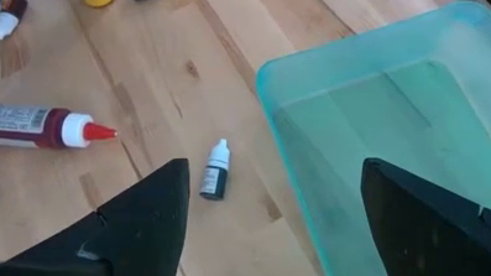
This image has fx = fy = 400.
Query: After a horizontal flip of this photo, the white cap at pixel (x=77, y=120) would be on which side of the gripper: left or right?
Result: right
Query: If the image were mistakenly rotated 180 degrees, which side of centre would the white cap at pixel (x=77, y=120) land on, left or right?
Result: right
